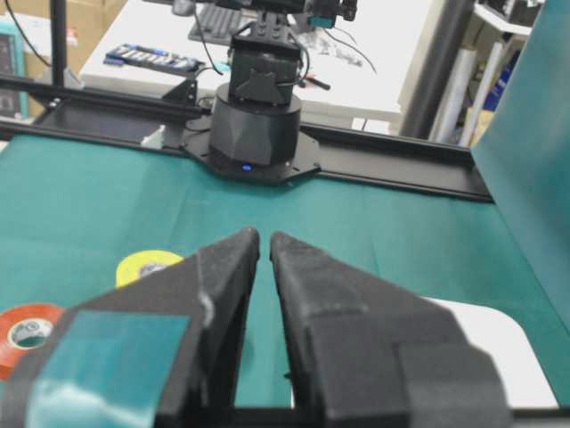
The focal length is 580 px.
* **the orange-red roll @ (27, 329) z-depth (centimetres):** 48.7
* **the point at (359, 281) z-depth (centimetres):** 10.5
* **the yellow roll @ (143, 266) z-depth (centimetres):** 57.3
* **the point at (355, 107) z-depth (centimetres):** 114.1
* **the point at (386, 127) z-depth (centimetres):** 118.2
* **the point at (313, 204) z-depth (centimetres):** 78.2
